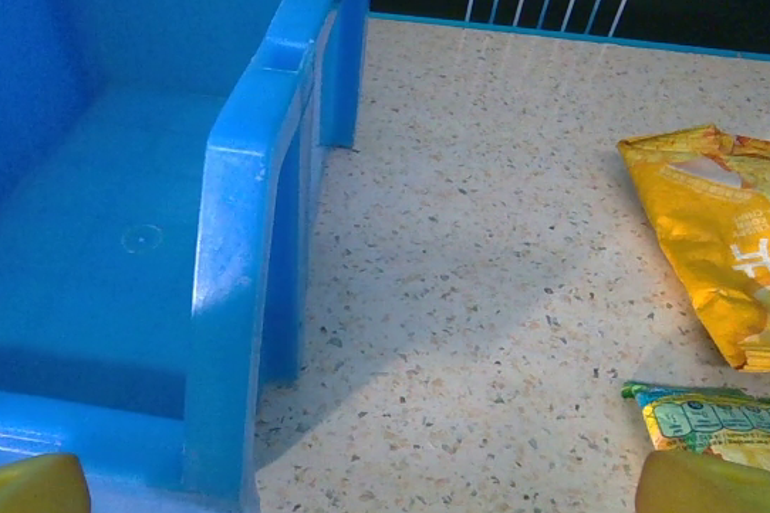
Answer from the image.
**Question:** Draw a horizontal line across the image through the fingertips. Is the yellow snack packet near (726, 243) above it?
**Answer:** yes

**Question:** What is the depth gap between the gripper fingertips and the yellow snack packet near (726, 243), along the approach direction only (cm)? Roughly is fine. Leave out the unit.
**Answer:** 14

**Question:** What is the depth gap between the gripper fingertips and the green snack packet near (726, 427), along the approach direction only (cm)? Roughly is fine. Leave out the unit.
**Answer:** 6

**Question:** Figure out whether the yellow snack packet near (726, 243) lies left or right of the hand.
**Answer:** right

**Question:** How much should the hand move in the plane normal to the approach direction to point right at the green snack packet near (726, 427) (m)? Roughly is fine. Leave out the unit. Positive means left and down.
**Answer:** -0.11, 0.04

